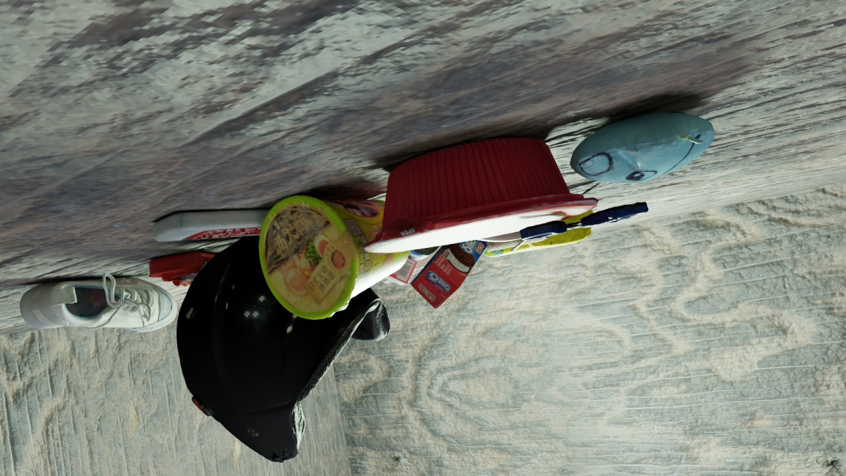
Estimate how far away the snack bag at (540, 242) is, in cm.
123.4
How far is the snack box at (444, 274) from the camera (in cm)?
94.8
